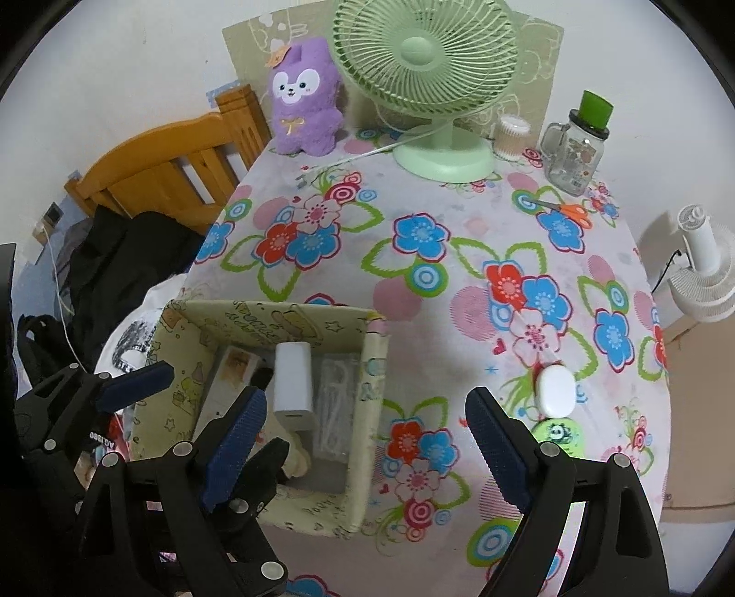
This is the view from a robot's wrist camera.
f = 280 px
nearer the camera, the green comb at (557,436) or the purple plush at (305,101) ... The green comb
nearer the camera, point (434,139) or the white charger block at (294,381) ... The white charger block at (294,381)
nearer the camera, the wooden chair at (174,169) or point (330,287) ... Point (330,287)
